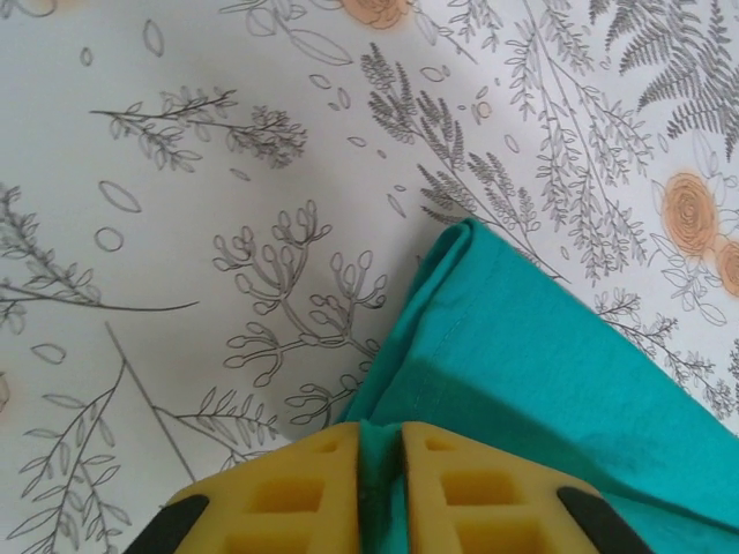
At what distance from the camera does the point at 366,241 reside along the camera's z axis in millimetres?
142

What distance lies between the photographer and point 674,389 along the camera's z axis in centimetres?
17.0

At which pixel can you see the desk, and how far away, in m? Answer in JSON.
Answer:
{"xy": [174, 231], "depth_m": 0.120}

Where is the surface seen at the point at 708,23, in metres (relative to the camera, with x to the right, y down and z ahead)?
(0.171, -0.130, 0.228)

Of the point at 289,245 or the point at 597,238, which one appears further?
the point at 597,238

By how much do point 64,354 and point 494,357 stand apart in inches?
4.69

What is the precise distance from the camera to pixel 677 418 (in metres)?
0.170

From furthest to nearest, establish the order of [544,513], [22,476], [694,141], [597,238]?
[694,141] > [597,238] > [22,476] > [544,513]

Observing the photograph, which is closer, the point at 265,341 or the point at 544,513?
the point at 544,513

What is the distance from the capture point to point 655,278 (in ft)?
0.643

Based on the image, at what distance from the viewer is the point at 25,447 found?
0.103 metres

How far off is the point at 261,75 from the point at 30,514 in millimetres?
127

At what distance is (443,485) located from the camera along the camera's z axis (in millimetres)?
69

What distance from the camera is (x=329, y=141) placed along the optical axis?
140 mm

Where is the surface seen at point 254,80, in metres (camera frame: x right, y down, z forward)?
(-0.035, -0.058, 0.132)

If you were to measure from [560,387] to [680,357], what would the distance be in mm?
87

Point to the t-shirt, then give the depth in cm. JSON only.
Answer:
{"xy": [544, 369], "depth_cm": 15.0}

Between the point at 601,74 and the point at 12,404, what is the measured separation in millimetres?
234

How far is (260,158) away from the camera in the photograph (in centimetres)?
13.0
